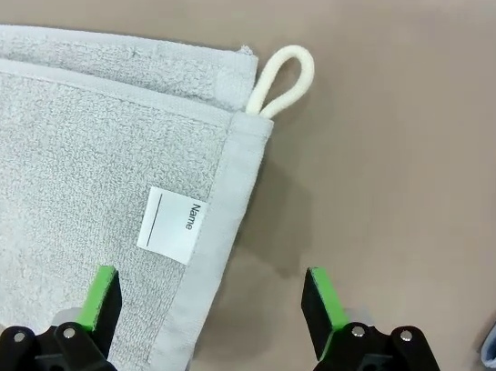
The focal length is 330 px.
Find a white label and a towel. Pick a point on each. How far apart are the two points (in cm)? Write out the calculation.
White label: at (173, 215), depth ~ 15.3 cm
Towel: at (51, 161), depth ~ 15.3 cm
Offset across the image ~ 6.9 cm
Depth offset = 15.3 - 15.3 = 0.0 cm
Distance = sqrt(offset across the image**2 + depth offset**2) = sqrt(6.9**2 + 0.0**2) = 6.9 cm
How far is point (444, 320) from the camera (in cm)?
15.6
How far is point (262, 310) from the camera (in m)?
0.162
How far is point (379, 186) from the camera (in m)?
0.142
